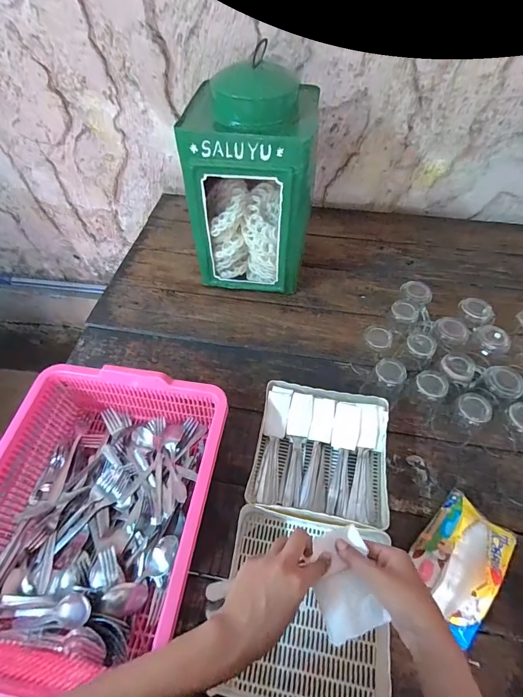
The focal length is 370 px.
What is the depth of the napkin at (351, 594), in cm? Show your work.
Edge pixels: (327, 531), (362, 635)
Physical size ≈ 11.9 cm
Apparent size = √((362 − 327)² + (635 − 531)²) = 110 px
Distance from the camera = focal length × physical size / apparent size = 370 × 11.9 / 110 = 40.0 cm
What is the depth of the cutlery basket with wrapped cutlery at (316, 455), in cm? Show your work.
Edge pixels: (247, 483), (389, 512)
Physical size ≈ 24.3 cm
Apparent size = √((389 − 247)² + (512 − 483)²) = 145 px
Distance from the camera = focal length × physical size / apparent size = 370 × 24.3 / 145 = 62.0 cm
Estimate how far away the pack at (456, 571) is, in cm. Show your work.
Edge pixels: (514, 534), (447, 624)
Physical size ≈ 15.9 cm
Apparent size = √((514 − 447)² + (624 − 534)²) = 112 px
Distance from the camera = focal length × physical size / apparent size = 370 × 15.9 / 112 = 52.5 cm
